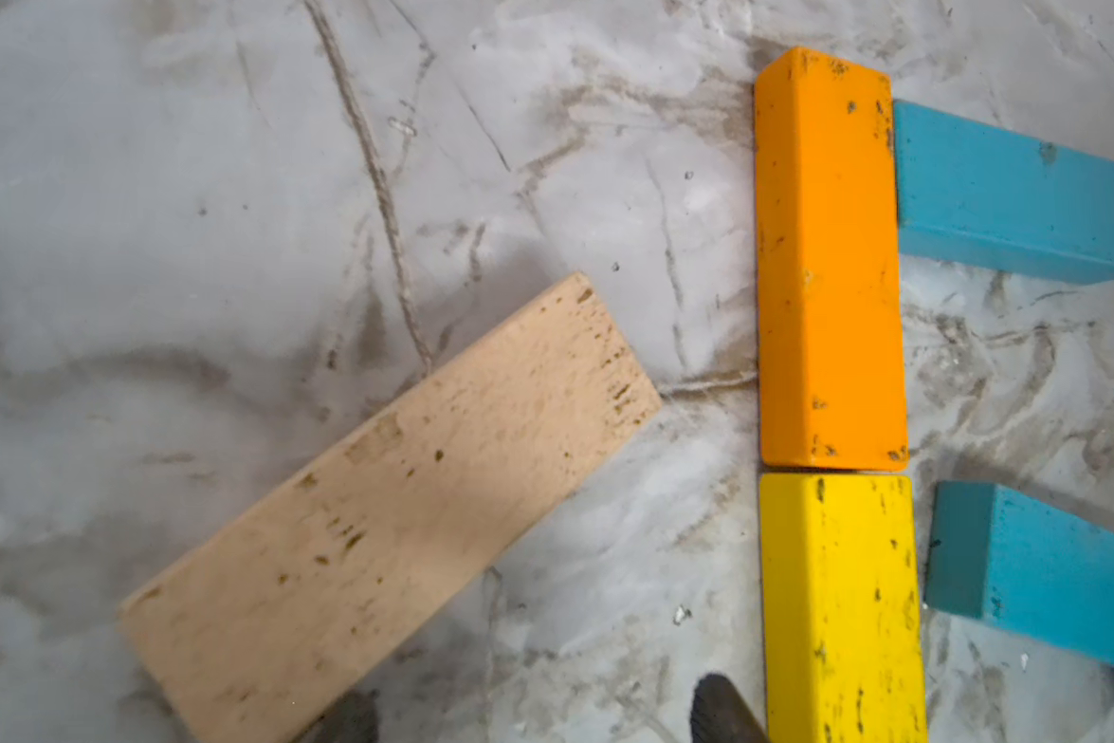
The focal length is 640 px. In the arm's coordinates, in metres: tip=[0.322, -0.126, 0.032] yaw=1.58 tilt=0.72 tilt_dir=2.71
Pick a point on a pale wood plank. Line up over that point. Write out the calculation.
Pale wood plank: pixel (392, 527)
Going straight down, the gripper lands at: (470, 679)
Offset right in the picture ≈ -0.018 m
Offset up in the picture ≈ 0.026 m
Picture right, in the arm's axes = (cos(yaw), sin(yaw)) = (cos(1.58), sin(1.58)) = (-0.009, 1.000)
Picture up, in the arm's axes = (-sin(yaw), cos(yaw)) = (-1.000, -0.009)
Move = offset right × picture right + offset up × picture up = -0.018 × (-0.009, 1.000) + 0.026 × (-1.000, -0.009) = (-0.026, -0.018) m
Target = tip + move = (0.322, -0.126) + (-0.026, -0.018) = (0.296, -0.144) m
Length of the move = √((-0.026)² + (-0.018)²) = 0.032 m
Lined up to begin with (within 0.02 m)? 0.032 ≥ 0.02, so no
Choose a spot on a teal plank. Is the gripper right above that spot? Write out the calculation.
Teal plank: pixel (1013, 192)
Going straight down, the gripper lands at: (470, 679)
Offset right in the picture ≈ 0.135 m
Offset up in the picture ≈ 0.099 m
Picture right, in the arm's axes = (cos(yaw), sin(yaw)) = (cos(1.58), sin(1.58)) = (-0.009, 1.000)
Picture up, in the arm's axes = (-sin(yaw), cos(yaw)) = (-1.000, -0.009)
Move = offset right × picture right + offset up × picture up = 0.135 × (-0.009, 1.000) + 0.099 × (-1.000, -0.009) = (-0.100, 0.134) m
Target = tip + move = (0.322, -0.126) + (-0.100, 0.134) = (0.222, 0.008) m
Length of the move = √((-0.100)² + 0.134²) = 0.167 m
Lined up (within 0.02 m)? 0.167 ≥ 0.02, so no
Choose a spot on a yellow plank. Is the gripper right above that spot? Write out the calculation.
Yellow plank: pixel (845, 657)
Going straight down, the gripper lands at: (470, 679)
Offset right in the picture ≈ 0.072 m
Offset up in the picture ≈ 0.000 m
Picture right, in the arm's axes = (cos(yaw), sin(yaw)) = (cos(1.58), sin(1.58)) = (-0.009, 1.000)
Picture up, in the arm's axes = (-sin(yaw), cos(yaw)) = (-1.000, -0.009)
Move = offset right × picture right + offset up × picture up = 0.072 × (-0.009, 1.000) + 0.000 × (-1.000, -0.009) = (-0.001, 0.072) m
Target = tip + move = (0.322, -0.126) + (-0.001, 0.072) = (0.321, -0.054) m
Length of the move = √((-0.001)² + 0.072²) = 0.072 m
Lined up (within 0.02 m)? 0.072 ≥ 0.02, so no
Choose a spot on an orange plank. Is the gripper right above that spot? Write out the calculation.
Orange plank: pixel (830, 261)
Going straight down, the gripper lands at: (470, 679)
Offset right in the picture ≈ 0.075 m
Offset up in the picture ≈ 0.076 m
Picture right, in the arm's axes = (cos(yaw), sin(yaw)) = (cos(1.58), sin(1.58)) = (-0.009, 1.000)
Picture up, in the arm's axes = (-sin(yaw), cos(yaw)) = (-1.000, -0.009)
Move = offset right × picture right + offset up × picture up = 0.075 × (-0.009, 1.000) + 0.076 × (-1.000, -0.009) = (-0.077, 0.074) m
Target = tip + move = (0.322, -0.126) + (-0.077, 0.074) = (0.245, -0.052) m
Length of the move = √((-0.077)² + 0.074²) = 0.107 m
Lined up (within 0.02 m)? 0.107 ≥ 0.02, so no
